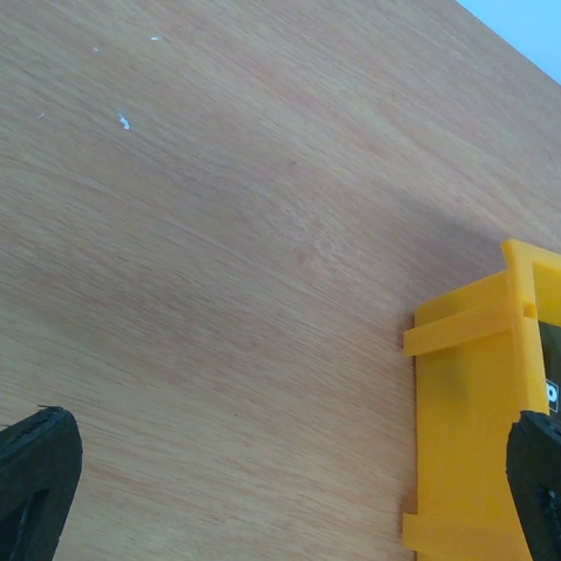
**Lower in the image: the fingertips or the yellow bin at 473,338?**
the fingertips

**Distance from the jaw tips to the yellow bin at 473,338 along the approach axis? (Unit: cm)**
10.3

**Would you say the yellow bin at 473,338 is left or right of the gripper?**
right

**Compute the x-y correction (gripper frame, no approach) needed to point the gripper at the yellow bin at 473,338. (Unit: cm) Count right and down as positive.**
[8.0, 4.3]

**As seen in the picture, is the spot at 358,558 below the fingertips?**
yes

